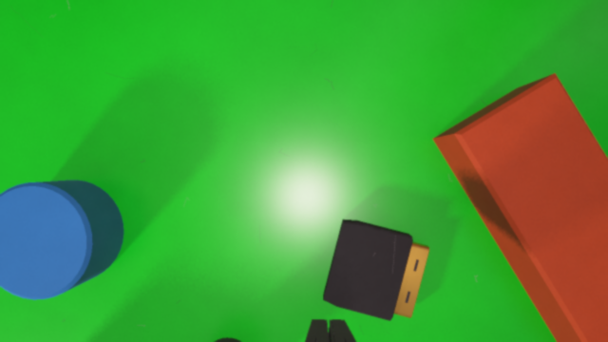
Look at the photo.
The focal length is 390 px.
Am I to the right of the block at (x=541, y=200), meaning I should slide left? No.
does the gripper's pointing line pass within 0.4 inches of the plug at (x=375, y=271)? No.
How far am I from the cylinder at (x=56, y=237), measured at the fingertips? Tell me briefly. 4.2 inches away.
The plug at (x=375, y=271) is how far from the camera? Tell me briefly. About 6.2 inches from the camera.
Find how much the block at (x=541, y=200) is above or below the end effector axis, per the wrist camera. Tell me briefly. About 1.8 inches up.
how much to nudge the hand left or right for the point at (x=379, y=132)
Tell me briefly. Probably 1.0 inches right.
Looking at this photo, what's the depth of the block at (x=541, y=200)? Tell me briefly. Roughly 5.3 inches.
